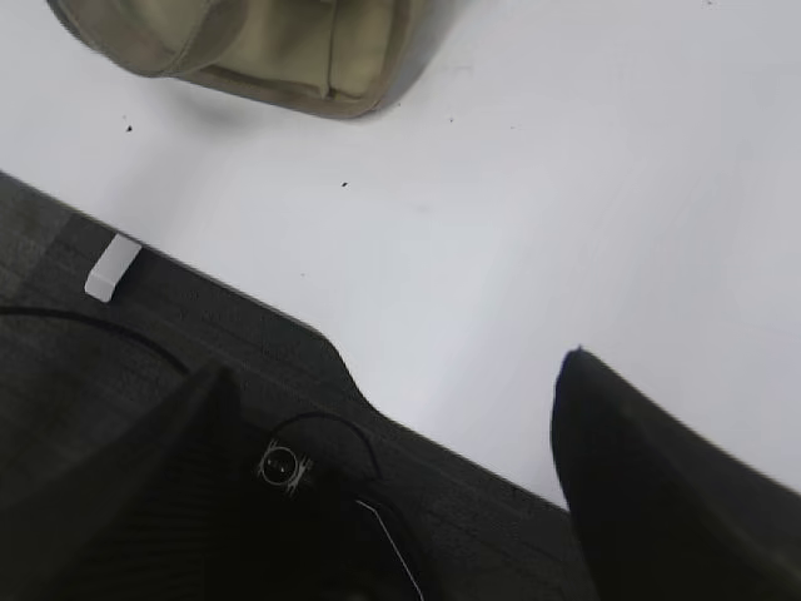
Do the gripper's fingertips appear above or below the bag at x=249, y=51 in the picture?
below
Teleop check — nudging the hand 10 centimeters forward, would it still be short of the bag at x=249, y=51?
yes
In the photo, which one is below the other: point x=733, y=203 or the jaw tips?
the jaw tips
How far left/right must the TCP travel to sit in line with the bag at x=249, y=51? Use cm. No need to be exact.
7 left
